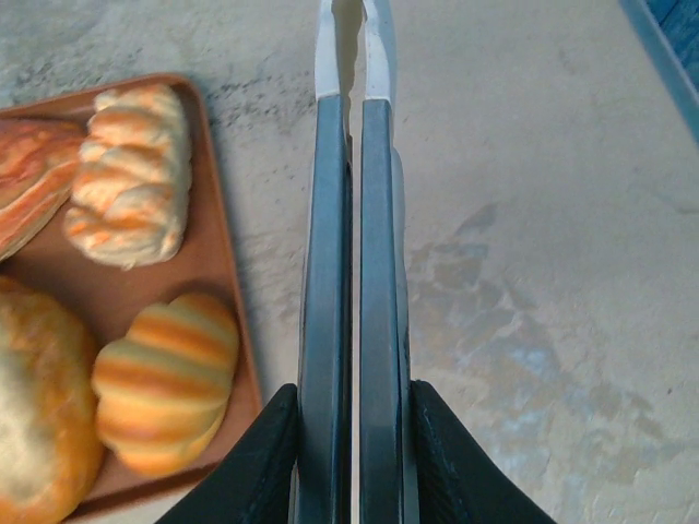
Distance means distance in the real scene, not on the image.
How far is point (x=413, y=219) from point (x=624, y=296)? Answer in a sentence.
Point (x=413, y=219) and point (x=624, y=296) are 13.4cm apart.
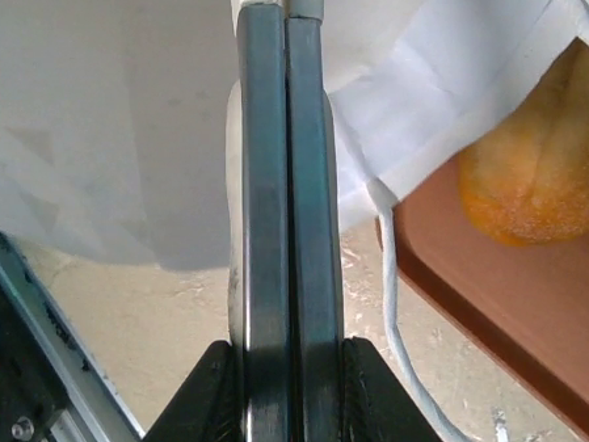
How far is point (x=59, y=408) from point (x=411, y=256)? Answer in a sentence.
Point (x=59, y=408) and point (x=411, y=256) are 25.2cm apart.
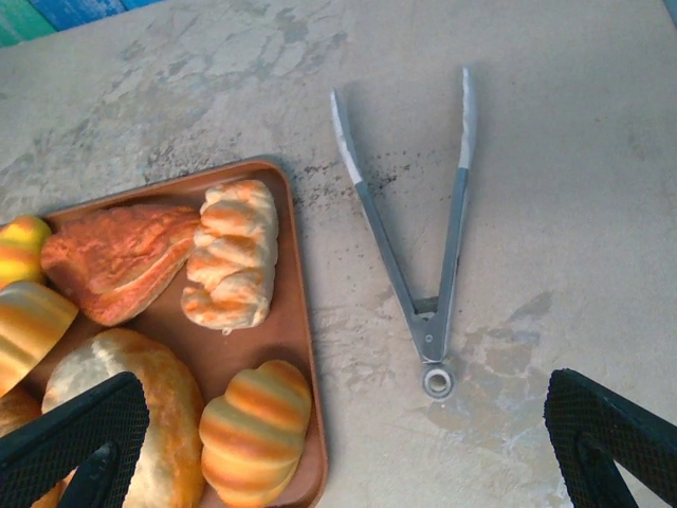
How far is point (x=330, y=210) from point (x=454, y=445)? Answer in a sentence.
Point (x=330, y=210) and point (x=454, y=445) are 19.0cm apart.
